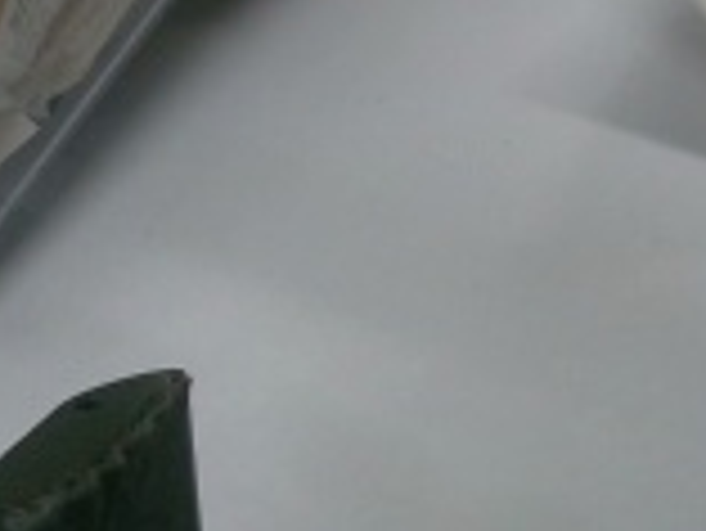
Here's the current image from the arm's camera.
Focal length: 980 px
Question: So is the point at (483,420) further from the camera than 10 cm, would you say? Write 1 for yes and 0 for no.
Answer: 1

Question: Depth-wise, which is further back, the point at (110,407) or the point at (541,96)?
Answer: point at (541,96)

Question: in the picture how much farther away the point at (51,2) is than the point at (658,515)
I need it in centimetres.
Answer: 4.3

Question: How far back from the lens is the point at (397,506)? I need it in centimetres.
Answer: 13.6

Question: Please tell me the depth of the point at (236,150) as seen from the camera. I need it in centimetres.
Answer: 18.9

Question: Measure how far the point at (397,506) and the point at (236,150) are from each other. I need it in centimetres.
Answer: 8.1

